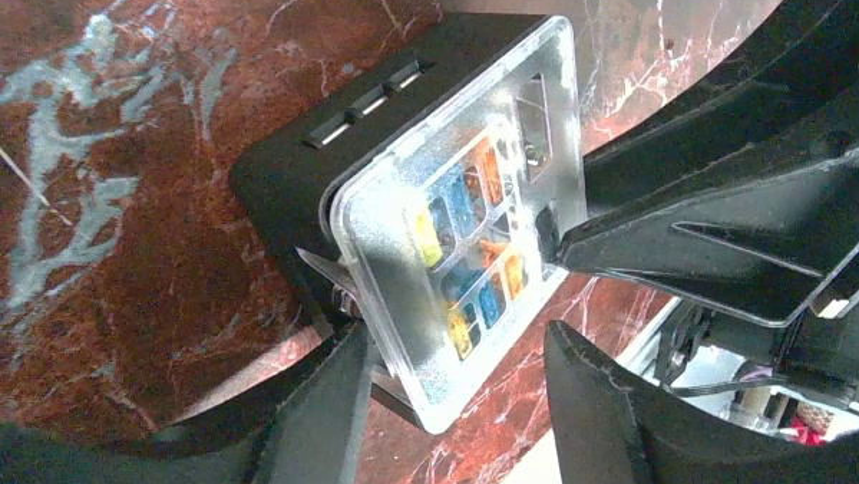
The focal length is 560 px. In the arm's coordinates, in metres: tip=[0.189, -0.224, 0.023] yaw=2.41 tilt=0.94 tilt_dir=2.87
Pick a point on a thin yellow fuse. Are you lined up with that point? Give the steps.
Thin yellow fuse: at (456, 326)
Going straight down, the gripper lands at: (436, 324)
Gap right in the picture ≈ -0.001 m
Gap up in the picture ≈ 0.004 m
Picture right, in the arm's axes = (cos(yaw), sin(yaw)) = (cos(2.41), sin(2.41)) = (-0.744, 0.668)
Picture up, in the arm's axes = (-sin(yaw), cos(yaw)) = (-0.668, -0.744)
Move = gap right · picture right + gap up · picture up = -0.001 · (-0.744, 0.668) + 0.004 · (-0.668, -0.744) = (-0.002, -0.004) m
Target = tip + move = (0.189, -0.224) + (-0.002, -0.004) = (0.187, -0.228) m
Distance to move = √((-0.002)² + (-0.004)²) = 0.004 m
Lined up (within 0.02 m)? 0.004 < 0.02, so yes
